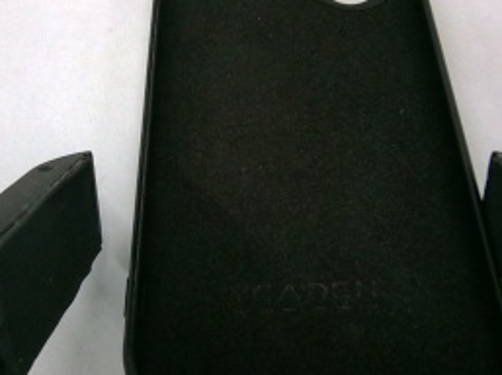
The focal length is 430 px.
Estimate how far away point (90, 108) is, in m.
0.123
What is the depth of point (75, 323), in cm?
9.8
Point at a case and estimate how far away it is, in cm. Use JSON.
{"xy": [305, 153], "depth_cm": 9.8}
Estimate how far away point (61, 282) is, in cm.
7.7
